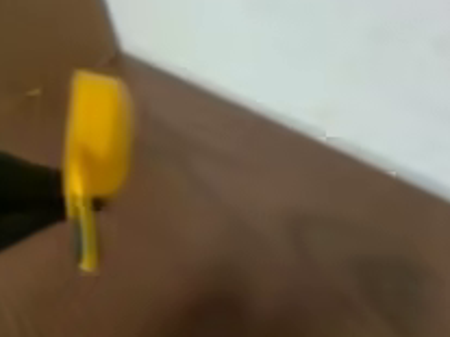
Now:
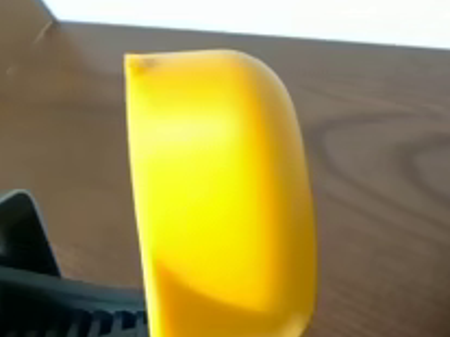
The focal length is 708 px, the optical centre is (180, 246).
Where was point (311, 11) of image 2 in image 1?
[336, 121]
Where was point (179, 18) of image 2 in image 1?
[226, 87]
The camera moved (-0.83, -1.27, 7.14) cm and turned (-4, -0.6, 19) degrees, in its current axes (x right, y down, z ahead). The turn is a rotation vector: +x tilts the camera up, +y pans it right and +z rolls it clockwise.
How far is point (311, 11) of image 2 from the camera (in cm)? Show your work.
Match in image 1: (336, 121)
Lens distortion: small
With the camera's turn undone = (336, 121) rotated by (4, 0.6, -19) degrees = (288, 23)
Shift in x = 288 - 311 = -23 px
Pixels from centre = 288 - 180 = 108 px
Depth = (focal length * move right - pixels from centre * move ahead) / shift = (708 * (-0.83) - 108 * 7.14) / (-23) = (-587.64 - 771.12) / (-23) = -1358.76 / (-23) = 59.1 cm
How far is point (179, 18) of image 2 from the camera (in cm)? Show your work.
Match in image 1: (226, 87)
Lens distortion: small
With the camera's turn undone = (226, 87) rotated by (4, 0.6, -19) degrees = (171, 27)
Shift in y = 27 - 18 = 9 px, too small to triangulate
Depth by eye: about 73.3 cm
